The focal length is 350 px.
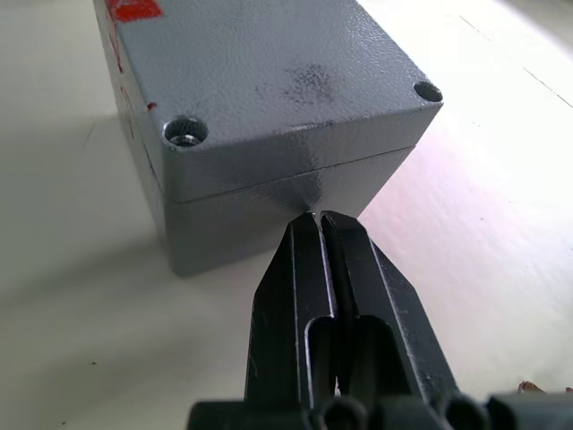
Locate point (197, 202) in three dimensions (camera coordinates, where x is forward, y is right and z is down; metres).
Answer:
(0.072, -0.018, -0.002)

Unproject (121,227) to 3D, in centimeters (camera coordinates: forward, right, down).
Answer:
(10.5, -5.0, 0.5)

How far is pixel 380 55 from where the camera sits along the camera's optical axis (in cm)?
8.8

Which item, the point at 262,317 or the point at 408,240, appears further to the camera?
the point at 408,240

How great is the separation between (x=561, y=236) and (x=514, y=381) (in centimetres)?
7.9

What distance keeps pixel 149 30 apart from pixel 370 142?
0.180 ft

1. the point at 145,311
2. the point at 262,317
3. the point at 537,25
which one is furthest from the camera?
the point at 537,25

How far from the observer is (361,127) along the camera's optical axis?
0.251 feet

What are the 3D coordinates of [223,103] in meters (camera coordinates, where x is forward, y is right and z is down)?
(0.066, -0.012, -0.020)

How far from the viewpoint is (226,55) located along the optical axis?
7.5 cm

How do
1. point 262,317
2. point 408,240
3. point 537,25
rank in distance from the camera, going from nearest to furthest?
point 262,317 → point 408,240 → point 537,25

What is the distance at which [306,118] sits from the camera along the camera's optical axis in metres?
0.069

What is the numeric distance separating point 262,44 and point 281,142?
28 millimetres

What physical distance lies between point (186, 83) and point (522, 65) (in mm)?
260

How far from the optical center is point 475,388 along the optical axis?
10.5 cm

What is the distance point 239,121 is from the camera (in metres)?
0.065

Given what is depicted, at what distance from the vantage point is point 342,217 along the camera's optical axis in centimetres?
9.5

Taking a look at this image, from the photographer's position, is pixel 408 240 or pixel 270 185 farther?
pixel 408 240

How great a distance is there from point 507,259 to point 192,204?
0.128m

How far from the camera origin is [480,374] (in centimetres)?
10.8

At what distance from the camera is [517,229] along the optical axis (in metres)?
0.149

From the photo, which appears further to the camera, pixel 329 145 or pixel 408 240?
pixel 408 240

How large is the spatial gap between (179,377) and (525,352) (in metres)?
0.112
